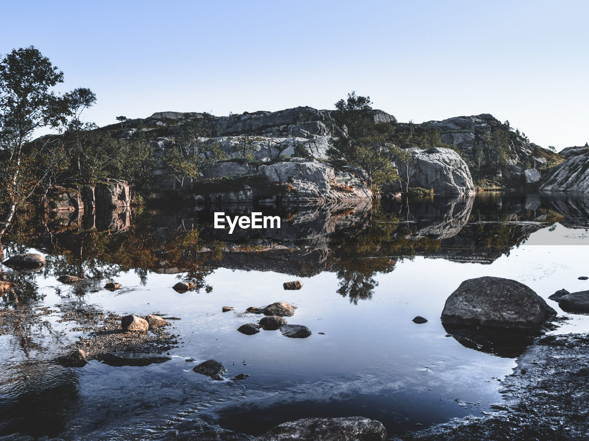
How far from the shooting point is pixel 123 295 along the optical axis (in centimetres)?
1633

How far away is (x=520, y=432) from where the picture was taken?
7137 mm

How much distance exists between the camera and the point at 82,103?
72.2 m

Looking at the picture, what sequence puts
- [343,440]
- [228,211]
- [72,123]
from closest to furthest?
[343,440], [228,211], [72,123]

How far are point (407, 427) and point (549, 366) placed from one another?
4.51 metres

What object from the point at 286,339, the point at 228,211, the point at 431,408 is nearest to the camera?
the point at 431,408

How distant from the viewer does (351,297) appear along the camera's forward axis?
1594 cm

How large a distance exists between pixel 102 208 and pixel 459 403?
68.0 meters

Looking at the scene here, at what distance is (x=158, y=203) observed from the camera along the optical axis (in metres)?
79.8

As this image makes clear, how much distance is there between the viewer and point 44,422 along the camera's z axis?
766 centimetres

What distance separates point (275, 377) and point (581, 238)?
28.2 metres

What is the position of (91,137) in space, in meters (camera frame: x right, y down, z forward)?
(-34.94, -14.40, 75.87)

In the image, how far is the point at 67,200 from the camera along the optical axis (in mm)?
61928

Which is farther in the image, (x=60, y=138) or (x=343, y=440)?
(x=60, y=138)

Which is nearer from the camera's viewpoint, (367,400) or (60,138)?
(367,400)

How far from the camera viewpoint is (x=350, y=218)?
48.3m

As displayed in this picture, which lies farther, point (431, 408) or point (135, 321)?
point (135, 321)

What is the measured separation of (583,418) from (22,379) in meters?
10.9

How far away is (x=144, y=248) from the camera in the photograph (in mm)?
27301

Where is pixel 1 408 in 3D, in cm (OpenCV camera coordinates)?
(-538, 347, 812)

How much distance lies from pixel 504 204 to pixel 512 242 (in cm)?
4479

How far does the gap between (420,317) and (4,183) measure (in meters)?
27.4

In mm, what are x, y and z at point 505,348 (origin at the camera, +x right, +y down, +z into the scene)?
(5405, 3275, 10931)
